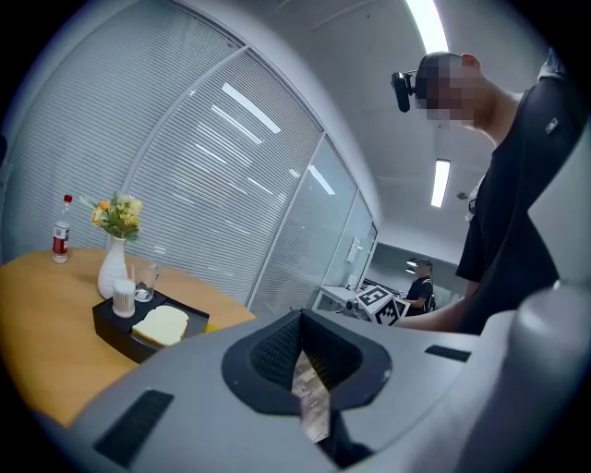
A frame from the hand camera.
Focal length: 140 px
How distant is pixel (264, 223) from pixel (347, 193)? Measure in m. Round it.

The 3D distance between pixel (347, 193) and pixel (264, 223) comes to 1.3 m.

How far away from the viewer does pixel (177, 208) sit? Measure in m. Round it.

Pixel (177, 208) appears at a camera distance of 0.7 m.

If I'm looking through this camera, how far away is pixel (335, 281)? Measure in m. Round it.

From where the picture was taken, pixel (335, 281) is about 2.2 m away.

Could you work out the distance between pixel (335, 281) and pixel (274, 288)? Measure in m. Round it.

Pixel (335, 281) and pixel (274, 288) sit about 1.3 m from each other.

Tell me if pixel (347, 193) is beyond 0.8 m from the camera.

yes

